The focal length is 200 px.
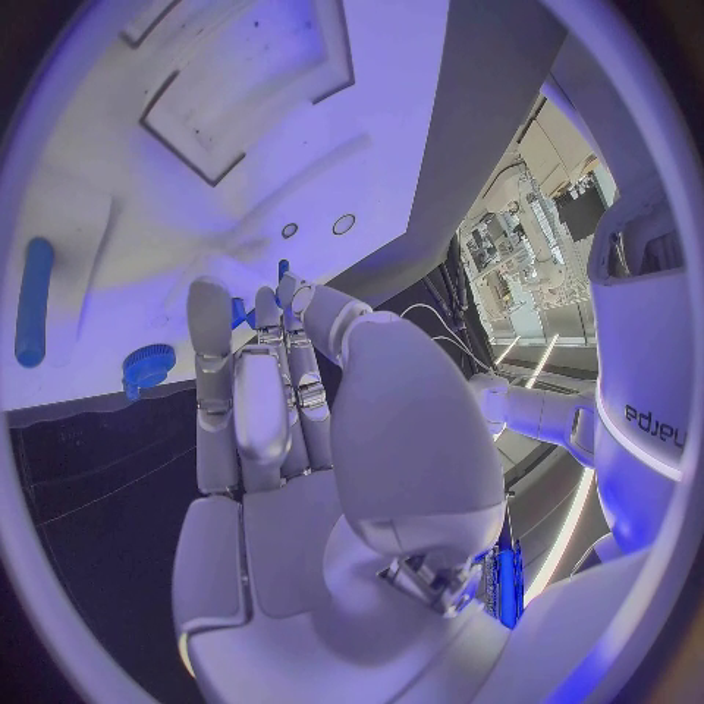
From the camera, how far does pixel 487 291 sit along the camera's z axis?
296.7 cm

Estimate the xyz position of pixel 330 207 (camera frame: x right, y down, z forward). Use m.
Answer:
(-0.011, -0.089, 0.138)

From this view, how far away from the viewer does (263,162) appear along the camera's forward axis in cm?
7.9

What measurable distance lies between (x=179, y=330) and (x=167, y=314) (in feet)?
0.109

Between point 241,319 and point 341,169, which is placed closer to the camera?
point 341,169

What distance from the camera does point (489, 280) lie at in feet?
9.586

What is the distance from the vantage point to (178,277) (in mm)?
107

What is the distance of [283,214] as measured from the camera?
0.388 feet

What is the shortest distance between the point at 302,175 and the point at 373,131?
0.162 ft

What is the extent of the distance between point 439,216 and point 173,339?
36.9 centimetres

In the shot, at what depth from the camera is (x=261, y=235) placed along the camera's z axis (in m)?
0.123

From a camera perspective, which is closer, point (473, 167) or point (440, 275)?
point (473, 167)

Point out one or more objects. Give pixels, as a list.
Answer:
- blue cylinder (34,304)

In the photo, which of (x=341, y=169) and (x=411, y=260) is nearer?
(x=341, y=169)

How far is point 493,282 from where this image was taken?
289.2 cm

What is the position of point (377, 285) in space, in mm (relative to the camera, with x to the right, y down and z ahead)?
(74, -119, 436)

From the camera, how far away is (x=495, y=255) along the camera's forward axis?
2.647m

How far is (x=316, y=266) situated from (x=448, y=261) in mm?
640
